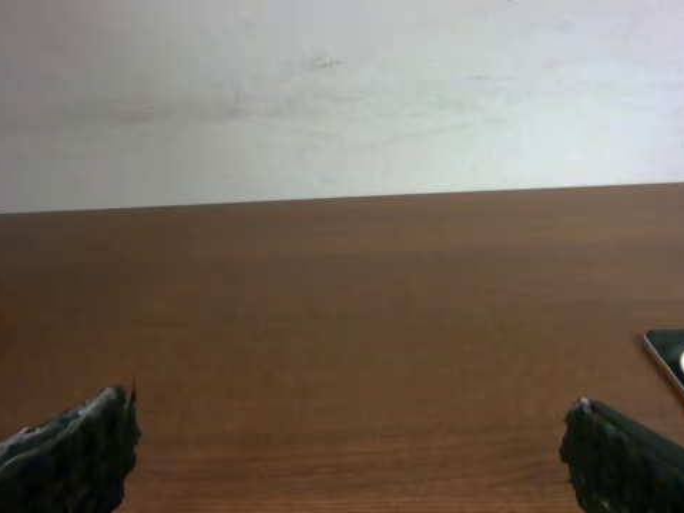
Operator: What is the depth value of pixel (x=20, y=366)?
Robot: 37.8 cm
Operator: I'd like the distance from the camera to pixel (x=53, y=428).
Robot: 7.8 cm
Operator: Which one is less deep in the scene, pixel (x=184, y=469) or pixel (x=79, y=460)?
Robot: Pixel (x=79, y=460)
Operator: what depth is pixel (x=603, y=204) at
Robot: 55.2 cm
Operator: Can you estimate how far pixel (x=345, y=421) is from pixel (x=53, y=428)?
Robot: 24.5 cm
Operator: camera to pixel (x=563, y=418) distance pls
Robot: 29.1 cm
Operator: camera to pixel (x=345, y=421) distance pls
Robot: 30.4 cm
